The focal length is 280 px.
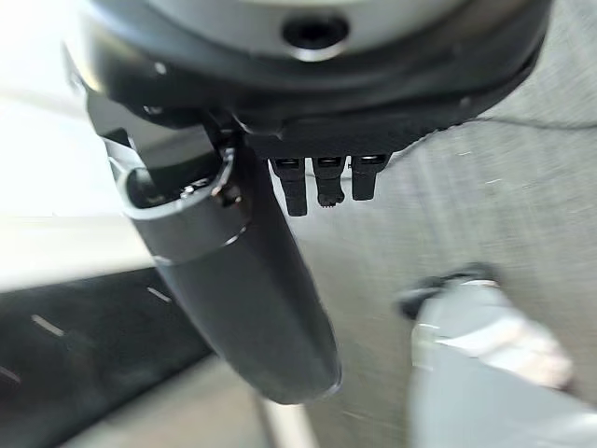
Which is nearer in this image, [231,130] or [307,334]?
[231,130]

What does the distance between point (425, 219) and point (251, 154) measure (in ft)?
2.04

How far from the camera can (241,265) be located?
71 millimetres

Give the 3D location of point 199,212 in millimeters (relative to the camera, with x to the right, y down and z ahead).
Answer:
(-21, -5, 62)

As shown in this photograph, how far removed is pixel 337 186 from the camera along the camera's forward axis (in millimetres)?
153

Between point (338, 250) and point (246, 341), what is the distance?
0.62 m

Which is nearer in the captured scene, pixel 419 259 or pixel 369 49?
pixel 369 49

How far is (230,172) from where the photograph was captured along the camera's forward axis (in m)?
0.06

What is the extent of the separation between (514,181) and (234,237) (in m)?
0.67

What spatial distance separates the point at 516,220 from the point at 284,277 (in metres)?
0.64

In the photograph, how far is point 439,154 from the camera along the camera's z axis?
0.60 metres

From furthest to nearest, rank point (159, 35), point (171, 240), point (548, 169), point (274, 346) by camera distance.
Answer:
1. point (548, 169)
2. point (274, 346)
3. point (171, 240)
4. point (159, 35)

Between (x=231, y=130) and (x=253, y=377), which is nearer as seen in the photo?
(x=231, y=130)

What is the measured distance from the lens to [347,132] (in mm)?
64

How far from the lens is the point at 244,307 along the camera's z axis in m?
0.08

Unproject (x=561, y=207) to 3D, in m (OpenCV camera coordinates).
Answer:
(0.496, -0.050, 0.525)

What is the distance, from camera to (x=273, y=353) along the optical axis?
0.09 meters

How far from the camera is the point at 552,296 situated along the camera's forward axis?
53.1cm

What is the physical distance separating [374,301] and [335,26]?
67.5 centimetres

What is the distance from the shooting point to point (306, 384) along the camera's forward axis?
0.10 metres

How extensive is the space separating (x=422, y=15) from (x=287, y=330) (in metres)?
0.08

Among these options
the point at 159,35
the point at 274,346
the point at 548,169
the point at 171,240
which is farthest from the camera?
the point at 548,169

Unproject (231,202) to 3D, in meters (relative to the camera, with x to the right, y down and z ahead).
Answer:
(-0.015, -0.007, 0.064)
